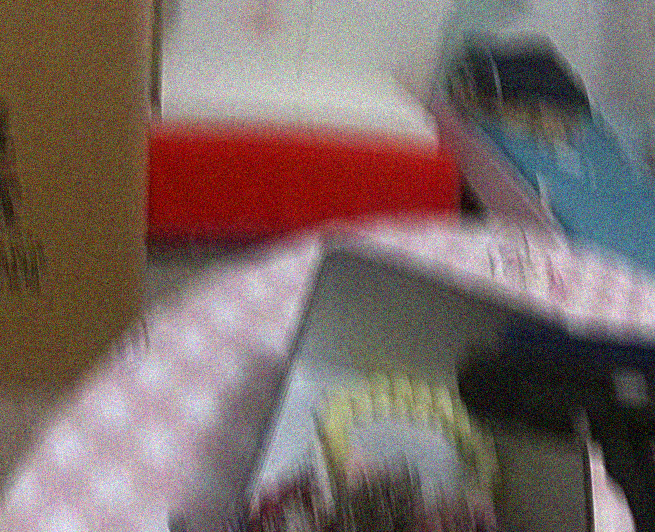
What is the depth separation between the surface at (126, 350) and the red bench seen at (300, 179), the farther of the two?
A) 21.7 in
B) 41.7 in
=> B
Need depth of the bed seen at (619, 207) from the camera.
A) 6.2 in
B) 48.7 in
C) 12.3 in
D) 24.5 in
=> B
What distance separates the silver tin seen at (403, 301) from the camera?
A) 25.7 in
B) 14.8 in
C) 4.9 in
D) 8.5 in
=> D
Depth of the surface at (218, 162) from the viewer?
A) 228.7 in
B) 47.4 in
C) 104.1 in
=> B
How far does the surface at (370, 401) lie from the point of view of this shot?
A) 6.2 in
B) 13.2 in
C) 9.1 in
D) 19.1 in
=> C
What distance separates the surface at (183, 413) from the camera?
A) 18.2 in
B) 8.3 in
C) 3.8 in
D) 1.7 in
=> B
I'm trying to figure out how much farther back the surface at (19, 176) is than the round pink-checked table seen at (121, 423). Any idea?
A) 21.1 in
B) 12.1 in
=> A
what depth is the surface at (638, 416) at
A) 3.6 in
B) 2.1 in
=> A
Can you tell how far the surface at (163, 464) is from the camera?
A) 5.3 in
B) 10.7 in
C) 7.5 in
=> C
